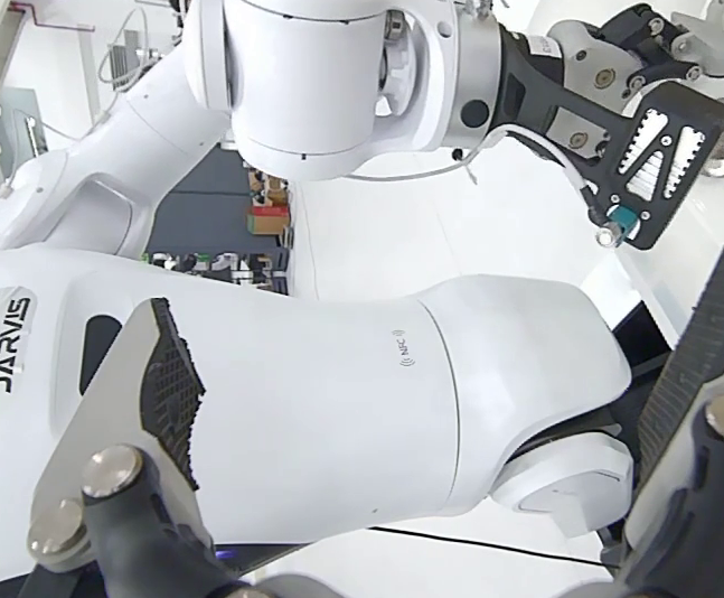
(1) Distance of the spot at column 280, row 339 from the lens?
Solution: about 46.2cm
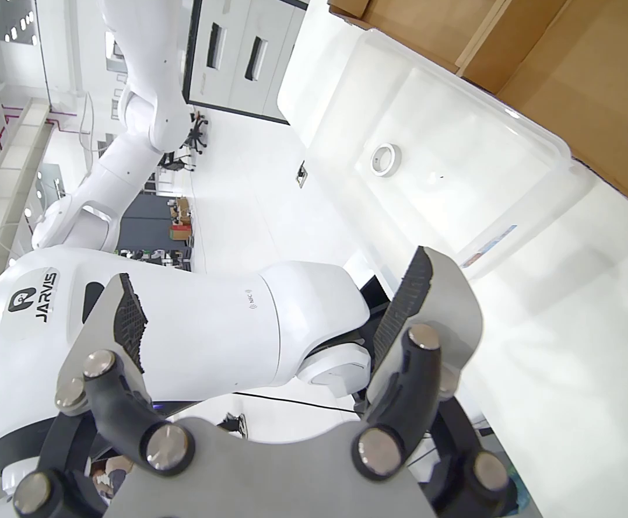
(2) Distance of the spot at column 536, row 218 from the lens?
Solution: about 29.1cm
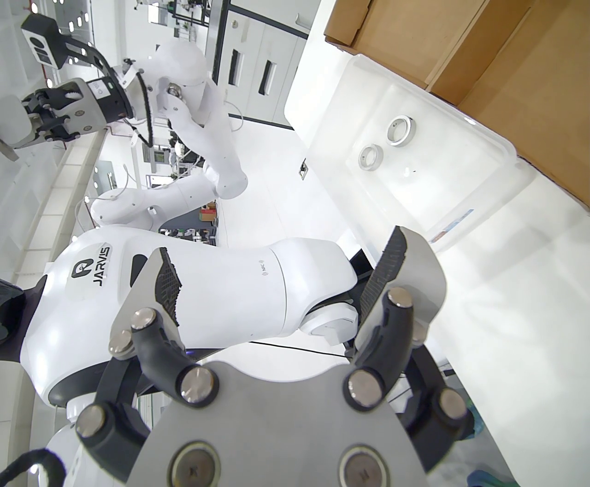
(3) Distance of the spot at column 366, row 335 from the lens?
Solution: about 8.0cm
